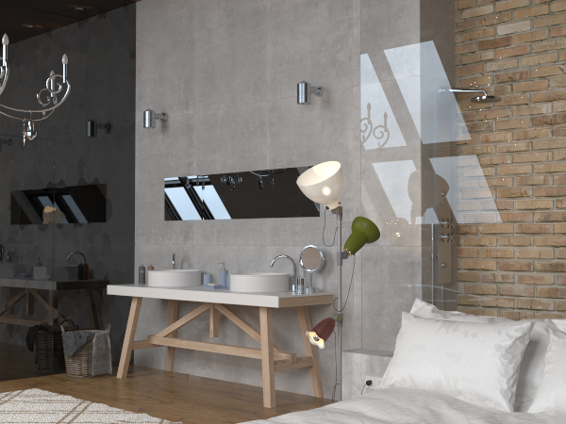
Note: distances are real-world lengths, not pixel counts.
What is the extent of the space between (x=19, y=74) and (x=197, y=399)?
3.08 metres

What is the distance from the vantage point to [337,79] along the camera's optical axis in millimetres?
6041

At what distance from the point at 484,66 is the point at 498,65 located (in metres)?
0.08

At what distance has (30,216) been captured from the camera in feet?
22.8

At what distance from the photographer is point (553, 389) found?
138 inches

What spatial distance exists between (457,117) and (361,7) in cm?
100

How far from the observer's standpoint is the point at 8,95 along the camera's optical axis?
685 centimetres

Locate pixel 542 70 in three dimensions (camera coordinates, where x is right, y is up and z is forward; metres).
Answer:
(1.32, 0.72, 4.25)

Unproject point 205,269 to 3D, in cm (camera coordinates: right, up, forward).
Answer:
(-65, -49, 700)

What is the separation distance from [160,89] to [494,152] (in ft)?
12.7

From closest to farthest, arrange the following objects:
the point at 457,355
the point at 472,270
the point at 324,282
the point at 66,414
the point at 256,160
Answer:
the point at 457,355
the point at 472,270
the point at 66,414
the point at 324,282
the point at 256,160

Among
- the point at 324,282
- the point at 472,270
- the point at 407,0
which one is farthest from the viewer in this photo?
the point at 324,282

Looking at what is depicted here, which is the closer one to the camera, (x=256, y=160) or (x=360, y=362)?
(x=360, y=362)

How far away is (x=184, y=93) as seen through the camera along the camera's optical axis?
23.8 ft

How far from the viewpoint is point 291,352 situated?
6286 millimetres

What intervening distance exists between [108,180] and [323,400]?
2.93 m

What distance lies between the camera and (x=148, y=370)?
7.31m

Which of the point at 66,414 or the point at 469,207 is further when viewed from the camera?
the point at 66,414

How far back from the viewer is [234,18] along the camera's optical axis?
683cm

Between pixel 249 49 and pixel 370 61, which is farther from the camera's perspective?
pixel 249 49

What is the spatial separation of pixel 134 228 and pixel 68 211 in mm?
709

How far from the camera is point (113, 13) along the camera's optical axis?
7602 millimetres

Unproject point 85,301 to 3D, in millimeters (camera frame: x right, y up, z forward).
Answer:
(-1731, -789, 7319)
